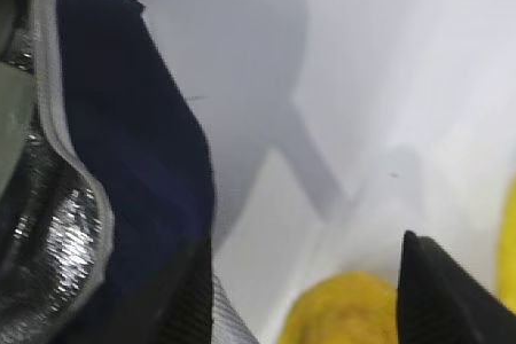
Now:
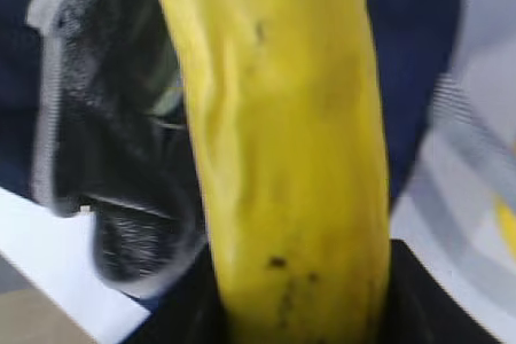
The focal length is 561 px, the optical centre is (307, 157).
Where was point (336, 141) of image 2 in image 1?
out of view
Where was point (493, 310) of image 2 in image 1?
out of view
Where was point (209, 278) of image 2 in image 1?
on the gripper
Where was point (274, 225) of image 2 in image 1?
out of view
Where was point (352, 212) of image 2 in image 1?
out of view
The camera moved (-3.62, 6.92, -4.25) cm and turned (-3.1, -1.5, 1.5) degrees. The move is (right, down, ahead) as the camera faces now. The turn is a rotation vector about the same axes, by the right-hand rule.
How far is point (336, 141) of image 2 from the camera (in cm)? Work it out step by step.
In image 1: out of view, so can't triangulate
Estimated depth ≈ 8.4 cm
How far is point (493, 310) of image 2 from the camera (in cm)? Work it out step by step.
In image 1: out of view, so can't triangulate
Estimated depth ≈ 29.8 cm
